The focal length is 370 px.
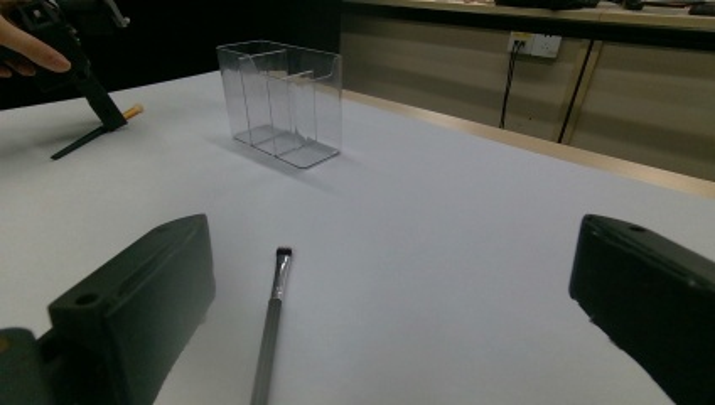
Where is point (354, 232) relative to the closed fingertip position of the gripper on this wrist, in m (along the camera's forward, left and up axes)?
(0.168, 0.010, -0.016)

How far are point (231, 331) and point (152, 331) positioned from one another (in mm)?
152

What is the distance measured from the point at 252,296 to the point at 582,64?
4.761ft

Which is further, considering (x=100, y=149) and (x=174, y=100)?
(x=174, y=100)

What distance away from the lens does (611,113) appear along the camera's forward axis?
4.247 ft

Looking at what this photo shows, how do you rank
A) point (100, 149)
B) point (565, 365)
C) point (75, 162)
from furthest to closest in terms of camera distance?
point (100, 149) > point (75, 162) > point (565, 365)

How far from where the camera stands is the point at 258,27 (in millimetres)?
1134

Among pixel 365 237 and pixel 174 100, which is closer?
pixel 365 237

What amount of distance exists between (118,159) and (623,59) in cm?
146.9

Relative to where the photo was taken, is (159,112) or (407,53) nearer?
(159,112)

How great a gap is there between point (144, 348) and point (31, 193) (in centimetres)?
36.3

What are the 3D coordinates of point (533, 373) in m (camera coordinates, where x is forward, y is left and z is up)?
(0.183, -0.089, -0.086)

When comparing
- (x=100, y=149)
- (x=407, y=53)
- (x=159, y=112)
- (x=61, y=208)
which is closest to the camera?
(x=61, y=208)

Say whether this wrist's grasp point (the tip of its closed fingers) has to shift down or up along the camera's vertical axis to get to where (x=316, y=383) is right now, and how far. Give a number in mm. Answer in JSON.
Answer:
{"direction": "down", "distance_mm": 82}

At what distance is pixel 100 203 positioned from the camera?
30.8cm

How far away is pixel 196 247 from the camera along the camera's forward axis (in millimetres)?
77

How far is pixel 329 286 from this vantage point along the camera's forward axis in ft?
0.763

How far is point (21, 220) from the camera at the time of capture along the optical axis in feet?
0.943

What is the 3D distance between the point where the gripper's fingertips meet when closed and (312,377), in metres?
0.109

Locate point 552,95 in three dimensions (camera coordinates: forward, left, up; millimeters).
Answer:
(1364, -731, 398)

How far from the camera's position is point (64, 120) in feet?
1.541

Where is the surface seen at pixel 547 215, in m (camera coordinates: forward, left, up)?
(0.303, -0.158, -0.011)

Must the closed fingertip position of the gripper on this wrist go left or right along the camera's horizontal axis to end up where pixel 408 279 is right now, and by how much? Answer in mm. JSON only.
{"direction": "right", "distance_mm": 25}

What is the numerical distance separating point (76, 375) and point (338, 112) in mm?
335

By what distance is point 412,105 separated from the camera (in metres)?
1.715

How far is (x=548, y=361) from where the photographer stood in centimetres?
18.8

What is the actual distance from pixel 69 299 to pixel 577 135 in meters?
1.626
